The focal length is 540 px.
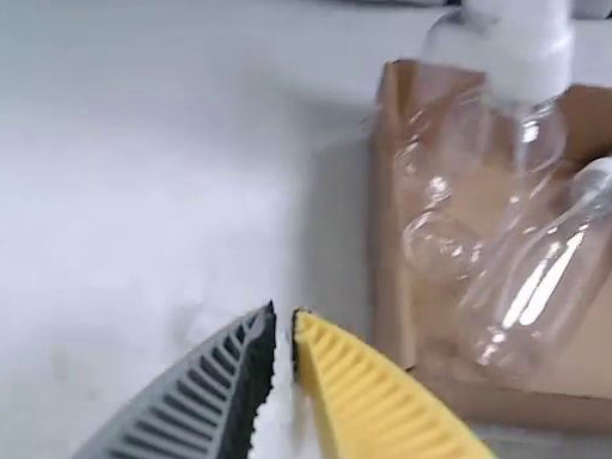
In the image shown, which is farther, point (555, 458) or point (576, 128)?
point (576, 128)

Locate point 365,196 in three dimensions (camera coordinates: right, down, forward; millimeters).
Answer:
(28, -16, 257)

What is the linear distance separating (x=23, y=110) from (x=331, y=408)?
23.8cm

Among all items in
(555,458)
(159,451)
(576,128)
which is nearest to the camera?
(159,451)

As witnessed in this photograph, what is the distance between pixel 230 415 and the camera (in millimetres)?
93

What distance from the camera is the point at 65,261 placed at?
0.225 metres

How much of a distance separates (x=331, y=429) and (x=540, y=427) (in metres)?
0.146

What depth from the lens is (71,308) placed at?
0.705 feet

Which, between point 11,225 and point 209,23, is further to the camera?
point 209,23

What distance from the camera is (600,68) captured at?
32.6 cm

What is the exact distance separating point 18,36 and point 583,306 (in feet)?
1.033

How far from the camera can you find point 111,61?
0.288 meters

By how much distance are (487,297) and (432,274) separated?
2.5 centimetres

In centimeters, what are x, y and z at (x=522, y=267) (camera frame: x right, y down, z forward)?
(9.8, 1.7, 24.4)

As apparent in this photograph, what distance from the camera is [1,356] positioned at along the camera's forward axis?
0.203 m

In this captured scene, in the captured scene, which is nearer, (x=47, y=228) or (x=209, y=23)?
(x=47, y=228)

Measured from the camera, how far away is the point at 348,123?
28.0 cm

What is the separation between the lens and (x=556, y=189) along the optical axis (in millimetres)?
270

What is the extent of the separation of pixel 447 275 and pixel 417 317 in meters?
0.025

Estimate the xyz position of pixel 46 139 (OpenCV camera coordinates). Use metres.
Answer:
(-0.122, -0.043, 0.257)

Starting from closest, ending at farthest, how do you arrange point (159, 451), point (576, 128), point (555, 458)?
point (159, 451) < point (555, 458) < point (576, 128)

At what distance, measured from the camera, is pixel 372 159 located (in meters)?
0.266

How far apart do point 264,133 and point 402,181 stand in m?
0.073
